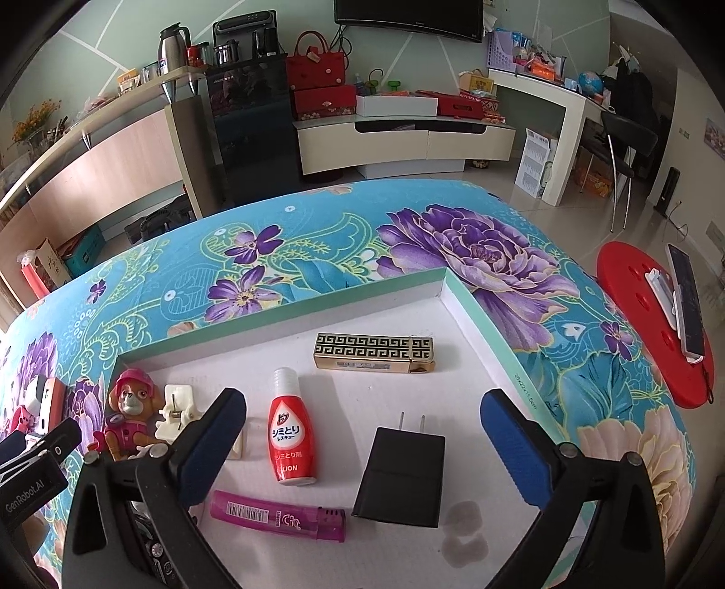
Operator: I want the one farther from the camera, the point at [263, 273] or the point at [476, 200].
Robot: The point at [476, 200]
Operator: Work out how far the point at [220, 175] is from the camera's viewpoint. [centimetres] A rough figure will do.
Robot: 121 cm
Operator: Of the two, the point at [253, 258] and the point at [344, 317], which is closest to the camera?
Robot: The point at [344, 317]
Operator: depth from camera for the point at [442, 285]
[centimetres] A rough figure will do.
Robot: 23 cm
